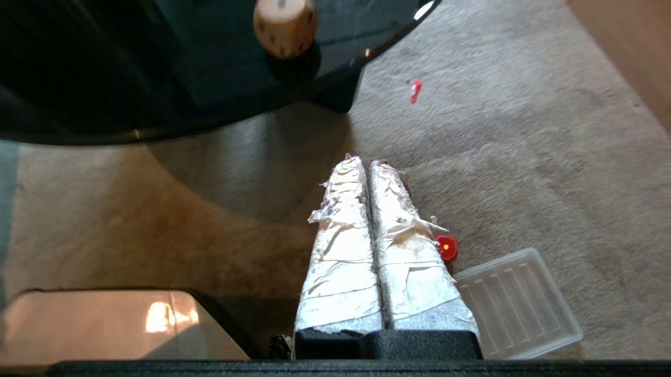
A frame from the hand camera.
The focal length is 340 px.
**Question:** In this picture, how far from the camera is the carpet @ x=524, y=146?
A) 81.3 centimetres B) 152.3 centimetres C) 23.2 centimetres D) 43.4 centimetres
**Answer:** A)

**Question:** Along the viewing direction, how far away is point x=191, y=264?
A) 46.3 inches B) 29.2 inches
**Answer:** B)

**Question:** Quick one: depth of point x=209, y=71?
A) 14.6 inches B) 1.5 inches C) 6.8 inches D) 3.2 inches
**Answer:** A)

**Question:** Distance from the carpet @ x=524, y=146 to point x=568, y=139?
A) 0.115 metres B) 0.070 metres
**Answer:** A)

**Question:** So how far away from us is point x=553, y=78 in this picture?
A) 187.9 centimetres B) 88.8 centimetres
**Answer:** B)

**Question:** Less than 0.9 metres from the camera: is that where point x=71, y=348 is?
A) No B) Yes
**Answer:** B)

